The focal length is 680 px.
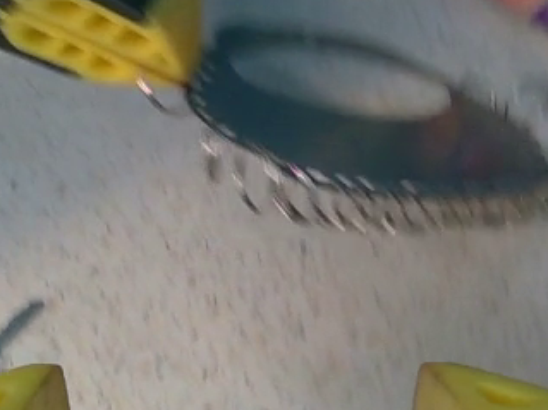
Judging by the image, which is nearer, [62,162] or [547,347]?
[547,347]

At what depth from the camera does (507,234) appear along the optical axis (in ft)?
0.969

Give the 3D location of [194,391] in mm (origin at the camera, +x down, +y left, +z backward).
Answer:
(75, 32, -277)

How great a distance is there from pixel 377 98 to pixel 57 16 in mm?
190

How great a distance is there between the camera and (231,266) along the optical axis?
0.304 m

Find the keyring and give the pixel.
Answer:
[487, 156]

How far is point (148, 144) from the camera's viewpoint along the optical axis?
344 mm

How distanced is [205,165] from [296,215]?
0.055 m

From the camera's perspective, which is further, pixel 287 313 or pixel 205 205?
pixel 205 205

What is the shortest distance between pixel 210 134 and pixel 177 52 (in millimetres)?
127

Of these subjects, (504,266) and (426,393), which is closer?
(426,393)

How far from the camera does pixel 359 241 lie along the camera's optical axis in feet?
0.991

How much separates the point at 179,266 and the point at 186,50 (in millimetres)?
123

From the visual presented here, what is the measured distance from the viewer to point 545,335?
272 mm

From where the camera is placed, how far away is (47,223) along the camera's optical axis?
32.7 cm

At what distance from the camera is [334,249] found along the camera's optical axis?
0.302 meters

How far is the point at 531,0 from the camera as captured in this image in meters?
0.337

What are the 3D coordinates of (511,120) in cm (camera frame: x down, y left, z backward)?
(-4.0, -11.1, -32.0)
